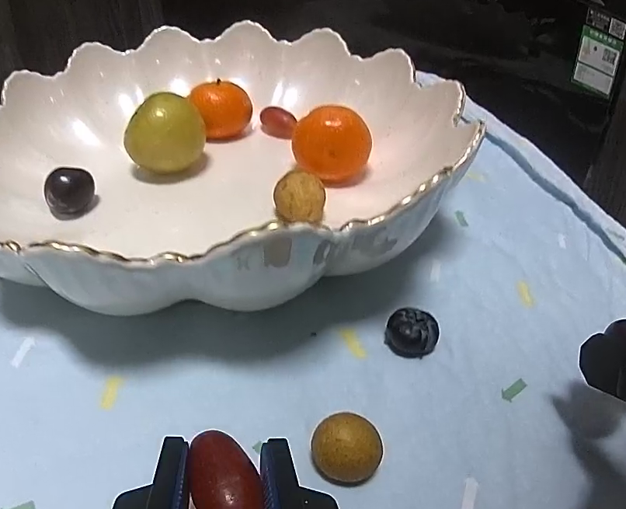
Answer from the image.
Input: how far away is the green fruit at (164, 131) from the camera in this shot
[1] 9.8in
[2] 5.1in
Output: 1
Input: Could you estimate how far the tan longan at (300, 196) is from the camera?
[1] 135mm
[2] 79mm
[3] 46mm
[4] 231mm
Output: 4
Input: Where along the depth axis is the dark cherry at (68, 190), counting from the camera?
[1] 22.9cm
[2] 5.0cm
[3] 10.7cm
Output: 1
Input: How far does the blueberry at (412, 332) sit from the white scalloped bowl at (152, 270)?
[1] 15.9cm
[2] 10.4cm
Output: 2
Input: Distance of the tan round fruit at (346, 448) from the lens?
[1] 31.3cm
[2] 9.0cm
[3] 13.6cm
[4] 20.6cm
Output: 3
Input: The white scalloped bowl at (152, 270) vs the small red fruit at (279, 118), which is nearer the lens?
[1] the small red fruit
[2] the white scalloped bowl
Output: 2
